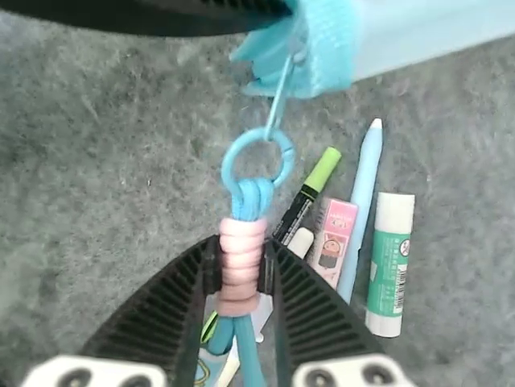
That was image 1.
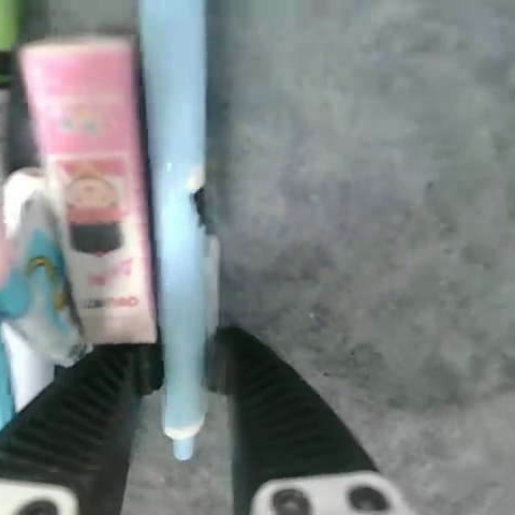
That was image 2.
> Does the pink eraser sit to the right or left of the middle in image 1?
right
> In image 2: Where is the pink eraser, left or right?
left
